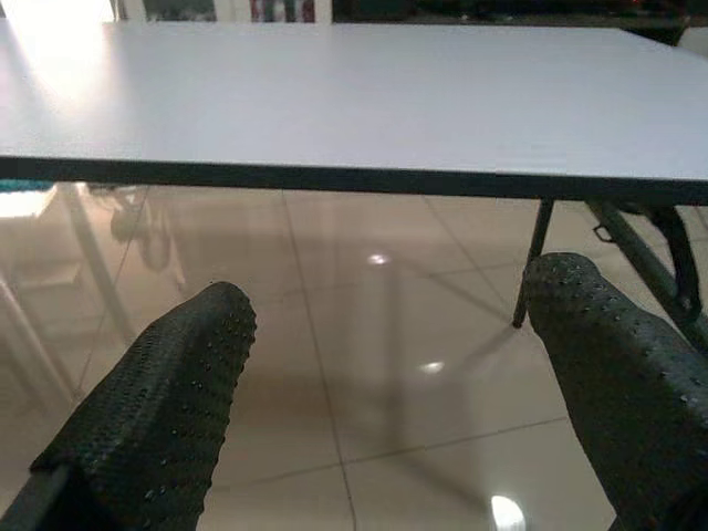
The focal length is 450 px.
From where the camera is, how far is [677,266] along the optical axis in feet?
1.680

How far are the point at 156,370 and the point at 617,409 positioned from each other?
0.070 metres

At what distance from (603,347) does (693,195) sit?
30.8 centimetres

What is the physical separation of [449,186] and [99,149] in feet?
0.822

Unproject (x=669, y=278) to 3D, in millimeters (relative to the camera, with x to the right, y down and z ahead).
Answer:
(404, 18, 581)

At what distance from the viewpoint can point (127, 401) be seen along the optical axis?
0.061 m

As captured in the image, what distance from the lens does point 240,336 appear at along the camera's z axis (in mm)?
94

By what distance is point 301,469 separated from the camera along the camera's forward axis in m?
0.830

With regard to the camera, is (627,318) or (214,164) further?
(214,164)

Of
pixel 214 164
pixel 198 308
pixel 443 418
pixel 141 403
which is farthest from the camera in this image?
pixel 443 418

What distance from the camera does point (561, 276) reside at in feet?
0.283

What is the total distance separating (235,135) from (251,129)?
0.016 m

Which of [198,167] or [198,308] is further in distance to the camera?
[198,167]

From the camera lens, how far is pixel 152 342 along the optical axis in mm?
73

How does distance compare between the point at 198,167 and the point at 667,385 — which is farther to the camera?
the point at 198,167

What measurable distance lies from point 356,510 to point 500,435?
1.032ft

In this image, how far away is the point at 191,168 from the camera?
1.002 feet

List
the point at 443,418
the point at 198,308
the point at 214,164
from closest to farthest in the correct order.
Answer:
the point at 198,308
the point at 214,164
the point at 443,418

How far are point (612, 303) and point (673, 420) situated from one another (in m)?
0.023

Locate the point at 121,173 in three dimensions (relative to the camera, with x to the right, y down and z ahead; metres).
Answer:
(-0.165, -0.064, 0.312)

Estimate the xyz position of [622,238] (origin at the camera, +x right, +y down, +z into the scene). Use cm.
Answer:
(39.7, -3.9, 67.5)

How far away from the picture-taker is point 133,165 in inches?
12.16

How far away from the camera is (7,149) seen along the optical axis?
0.319 m
